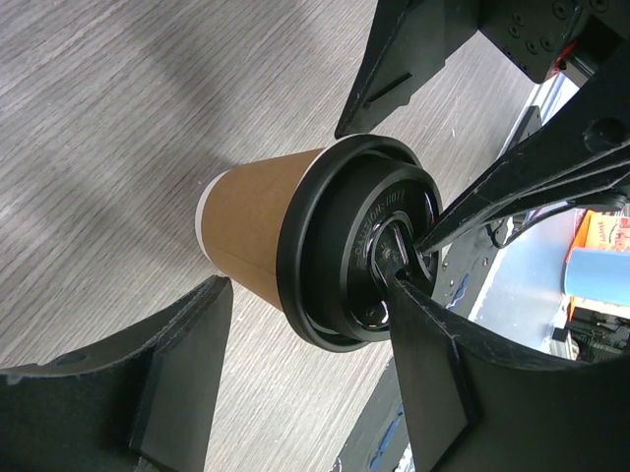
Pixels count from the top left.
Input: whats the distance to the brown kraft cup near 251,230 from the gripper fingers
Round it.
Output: approximately 3 centimetres
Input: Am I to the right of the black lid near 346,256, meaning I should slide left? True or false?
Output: false
